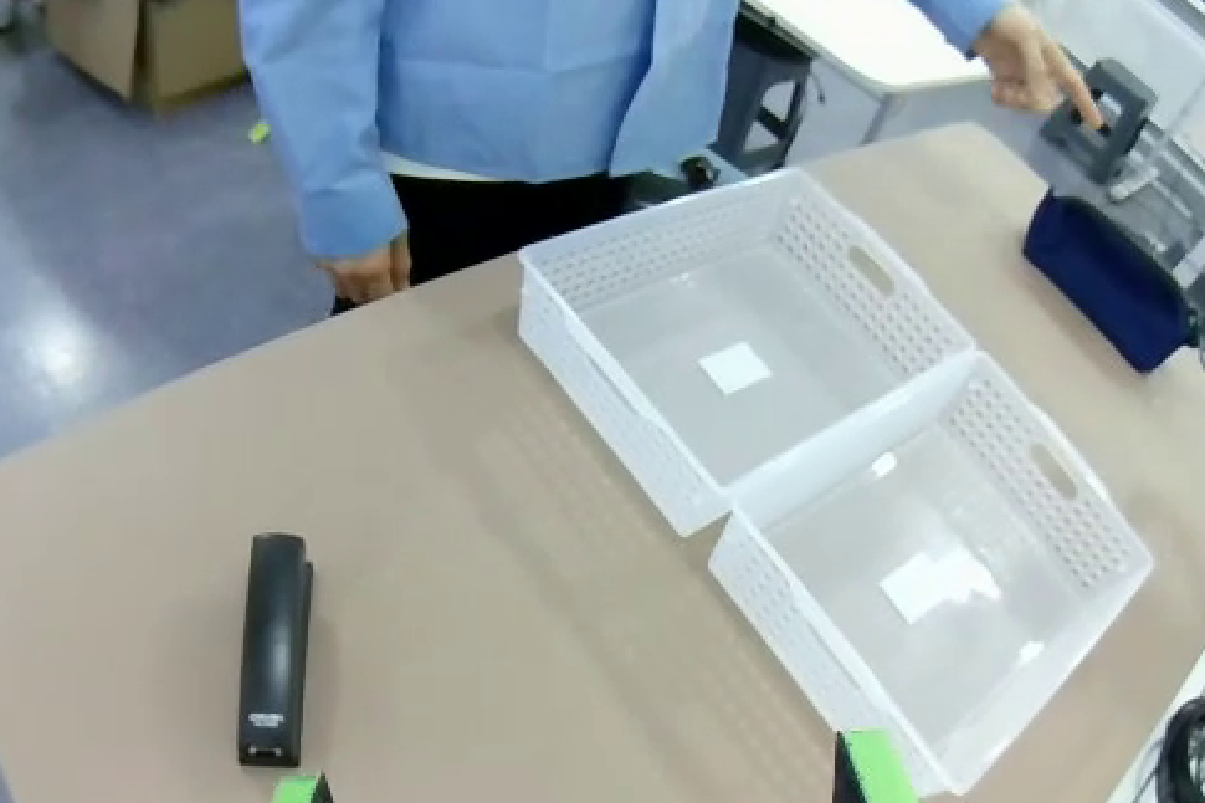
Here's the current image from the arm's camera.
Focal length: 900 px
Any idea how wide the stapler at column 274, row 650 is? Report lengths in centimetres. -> 3.3 cm
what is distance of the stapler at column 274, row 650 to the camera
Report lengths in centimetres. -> 43.6 cm
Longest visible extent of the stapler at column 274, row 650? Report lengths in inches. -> 4.8 in
